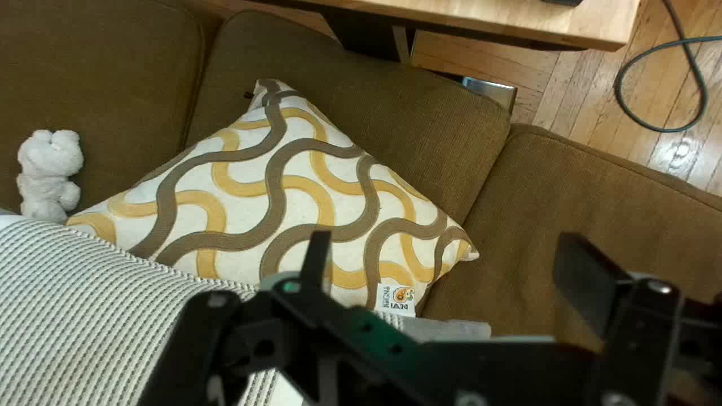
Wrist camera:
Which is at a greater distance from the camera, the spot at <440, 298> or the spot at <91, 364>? The spot at <440, 298>
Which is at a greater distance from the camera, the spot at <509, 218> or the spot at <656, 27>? The spot at <656, 27>
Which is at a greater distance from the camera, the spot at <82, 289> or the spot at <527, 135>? The spot at <527, 135>
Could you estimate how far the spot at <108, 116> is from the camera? Around 31.1 inches
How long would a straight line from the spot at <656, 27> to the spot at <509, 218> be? Around 31.7 inches
